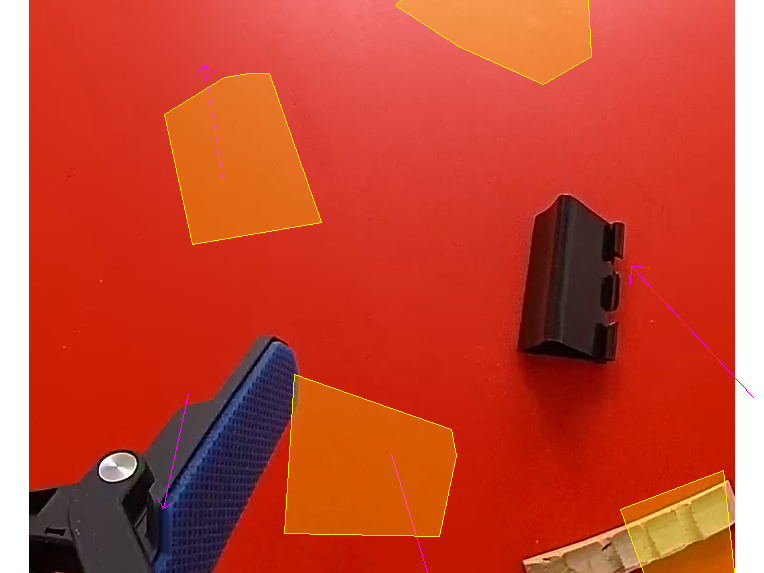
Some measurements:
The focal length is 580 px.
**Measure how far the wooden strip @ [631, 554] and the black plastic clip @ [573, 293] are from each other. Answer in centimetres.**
7.1 centimetres.

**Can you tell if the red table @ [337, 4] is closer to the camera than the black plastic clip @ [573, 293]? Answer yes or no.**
No.

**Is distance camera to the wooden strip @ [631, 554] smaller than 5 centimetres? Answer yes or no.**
No.

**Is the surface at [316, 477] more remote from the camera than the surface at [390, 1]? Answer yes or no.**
No.

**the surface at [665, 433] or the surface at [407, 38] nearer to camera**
The surface at [665, 433].

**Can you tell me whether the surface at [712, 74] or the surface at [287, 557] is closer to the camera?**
The surface at [287, 557].

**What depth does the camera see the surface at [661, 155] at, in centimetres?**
16.5 centimetres.

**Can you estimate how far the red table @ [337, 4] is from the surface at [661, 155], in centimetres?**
12.8 centimetres.

